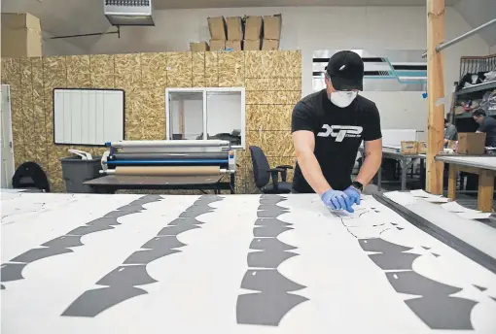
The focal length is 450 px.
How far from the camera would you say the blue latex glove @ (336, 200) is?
It's roughly 2.14 metres from the lens.
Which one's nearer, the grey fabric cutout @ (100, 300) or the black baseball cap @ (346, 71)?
The grey fabric cutout sits closer.
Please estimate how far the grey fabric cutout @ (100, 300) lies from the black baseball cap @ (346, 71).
About 1.70 metres.
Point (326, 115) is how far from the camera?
Depth: 2.65 metres.
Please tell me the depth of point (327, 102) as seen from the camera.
2.67 metres from the camera.
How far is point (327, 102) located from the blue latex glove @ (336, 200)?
About 0.76 metres.
